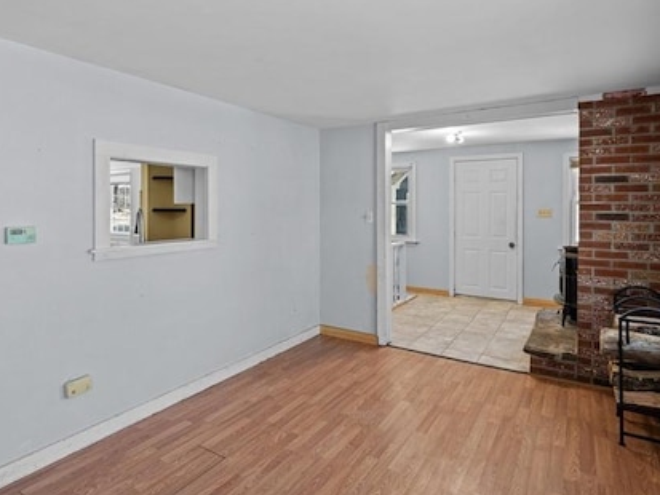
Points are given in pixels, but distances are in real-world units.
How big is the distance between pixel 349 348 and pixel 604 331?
229cm

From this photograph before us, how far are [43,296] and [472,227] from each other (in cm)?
583

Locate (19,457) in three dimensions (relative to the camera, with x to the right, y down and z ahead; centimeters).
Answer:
(-169, 113, 231)

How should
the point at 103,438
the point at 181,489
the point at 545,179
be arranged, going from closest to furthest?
the point at 181,489 < the point at 103,438 < the point at 545,179

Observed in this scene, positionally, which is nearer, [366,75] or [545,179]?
[366,75]

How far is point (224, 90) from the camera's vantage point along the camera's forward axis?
3147 mm

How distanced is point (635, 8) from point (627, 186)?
1.76 meters

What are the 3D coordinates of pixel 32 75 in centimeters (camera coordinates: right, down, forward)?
(-166, -96, 227)

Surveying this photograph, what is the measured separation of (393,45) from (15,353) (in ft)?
8.70

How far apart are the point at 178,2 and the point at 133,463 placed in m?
2.44

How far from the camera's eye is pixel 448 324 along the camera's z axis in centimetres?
532

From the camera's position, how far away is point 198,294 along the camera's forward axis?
3.40 metres

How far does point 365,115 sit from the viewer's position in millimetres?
4086

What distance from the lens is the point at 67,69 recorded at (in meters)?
2.43

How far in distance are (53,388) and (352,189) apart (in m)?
3.20

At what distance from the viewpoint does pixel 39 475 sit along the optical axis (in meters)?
2.34

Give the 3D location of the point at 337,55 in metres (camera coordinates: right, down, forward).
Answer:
(0.04, -1.13, 2.44)

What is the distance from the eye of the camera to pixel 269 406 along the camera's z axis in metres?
3.16

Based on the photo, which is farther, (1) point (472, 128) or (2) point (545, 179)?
(2) point (545, 179)

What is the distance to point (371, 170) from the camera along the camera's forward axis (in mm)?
4502

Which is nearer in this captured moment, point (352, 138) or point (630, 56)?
point (630, 56)

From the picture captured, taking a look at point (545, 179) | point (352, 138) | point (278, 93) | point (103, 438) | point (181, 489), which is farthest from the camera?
point (545, 179)

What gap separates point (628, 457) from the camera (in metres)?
2.59
